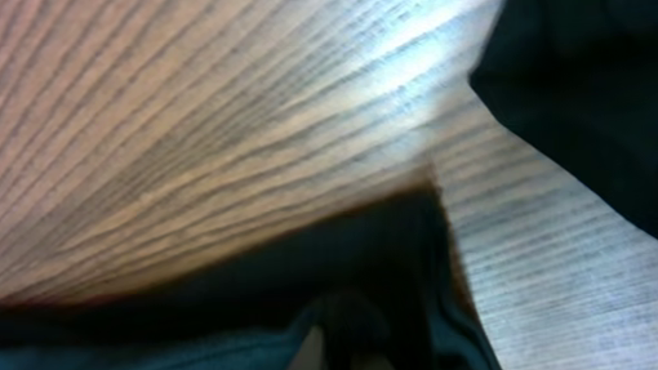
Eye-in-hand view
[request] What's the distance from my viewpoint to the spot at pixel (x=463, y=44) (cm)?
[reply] 13.4 cm, roughly.
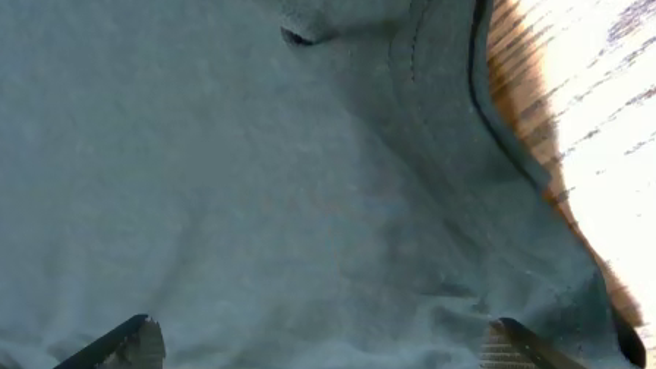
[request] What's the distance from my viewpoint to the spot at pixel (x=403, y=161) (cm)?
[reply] 16.2 cm, roughly.
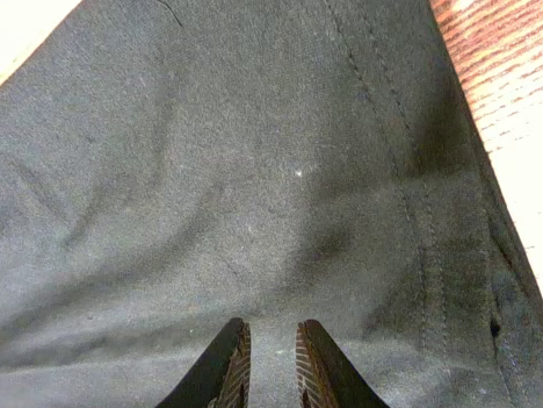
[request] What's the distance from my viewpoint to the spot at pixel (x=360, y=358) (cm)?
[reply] 15.7 cm, roughly.
